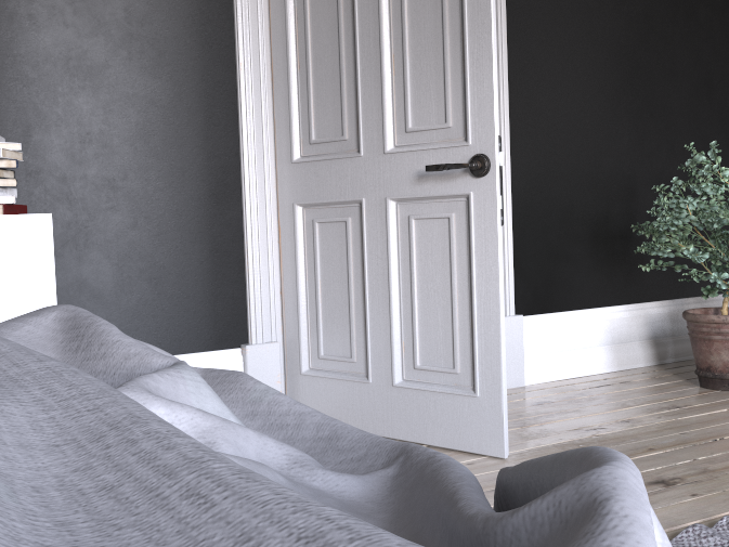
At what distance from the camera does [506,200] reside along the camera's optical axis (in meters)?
4.55

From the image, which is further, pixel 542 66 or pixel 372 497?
pixel 542 66

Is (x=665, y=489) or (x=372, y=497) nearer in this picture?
(x=372, y=497)

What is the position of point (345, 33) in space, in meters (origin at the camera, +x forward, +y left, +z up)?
(3.63, 0.07, 0.91)

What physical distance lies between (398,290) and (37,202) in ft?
4.43

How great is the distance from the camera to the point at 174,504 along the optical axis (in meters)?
0.48

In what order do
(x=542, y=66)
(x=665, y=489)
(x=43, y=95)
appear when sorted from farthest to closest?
(x=542, y=66), (x=43, y=95), (x=665, y=489)

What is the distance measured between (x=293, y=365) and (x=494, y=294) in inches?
41.2

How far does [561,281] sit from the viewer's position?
4.79 meters

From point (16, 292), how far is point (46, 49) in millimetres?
1100

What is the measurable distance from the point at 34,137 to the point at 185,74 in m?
0.65

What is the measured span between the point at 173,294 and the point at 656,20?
2.99m

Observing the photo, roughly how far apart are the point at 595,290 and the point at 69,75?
279cm

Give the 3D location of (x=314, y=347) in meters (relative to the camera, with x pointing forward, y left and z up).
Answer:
(3.86, 0.20, -0.30)

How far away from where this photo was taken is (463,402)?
11.0 ft

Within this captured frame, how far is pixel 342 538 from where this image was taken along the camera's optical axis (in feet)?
1.28

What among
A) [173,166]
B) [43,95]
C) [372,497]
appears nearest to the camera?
[372,497]

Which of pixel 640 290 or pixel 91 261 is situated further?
pixel 640 290

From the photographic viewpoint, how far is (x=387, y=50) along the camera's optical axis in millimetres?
3489

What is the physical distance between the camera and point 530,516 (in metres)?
0.49

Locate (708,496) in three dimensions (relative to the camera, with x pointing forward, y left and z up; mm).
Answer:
(2807, -976, -634)

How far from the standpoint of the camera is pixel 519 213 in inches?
182

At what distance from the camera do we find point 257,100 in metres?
3.86
